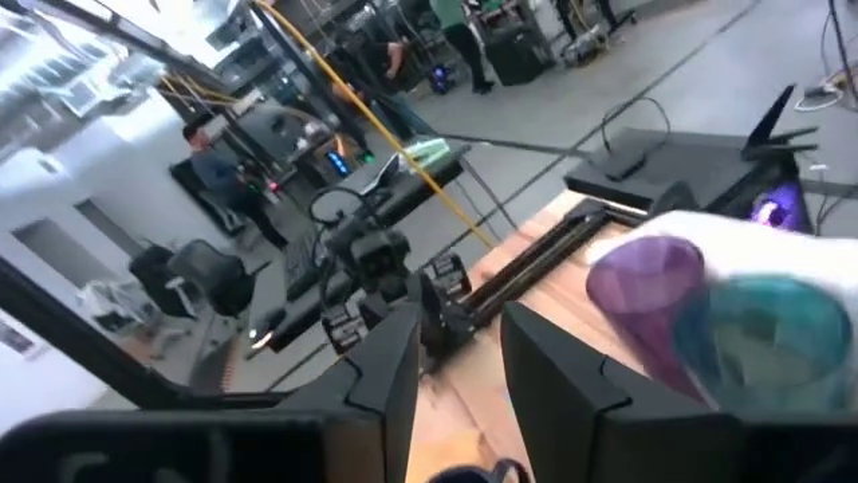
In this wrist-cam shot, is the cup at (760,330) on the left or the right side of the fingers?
Right
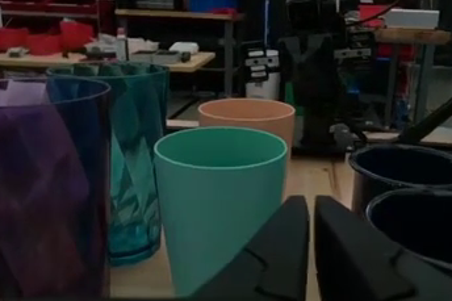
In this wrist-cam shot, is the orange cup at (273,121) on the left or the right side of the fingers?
Left
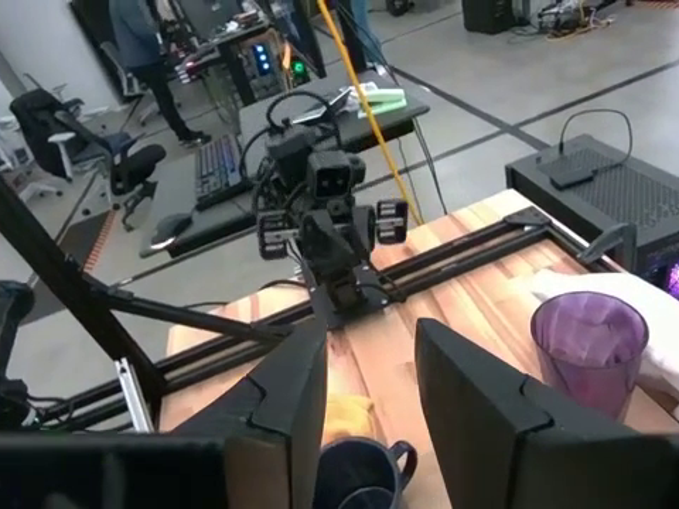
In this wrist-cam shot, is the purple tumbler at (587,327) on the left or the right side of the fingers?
Right
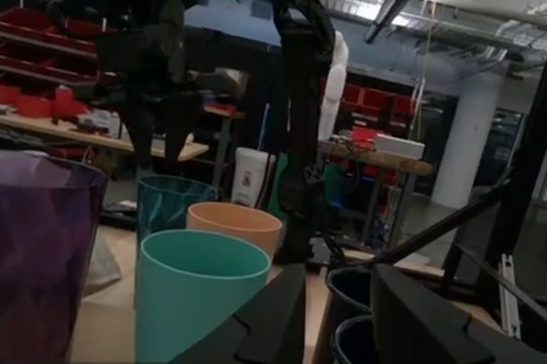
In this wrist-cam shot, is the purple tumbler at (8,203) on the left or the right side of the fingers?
Left
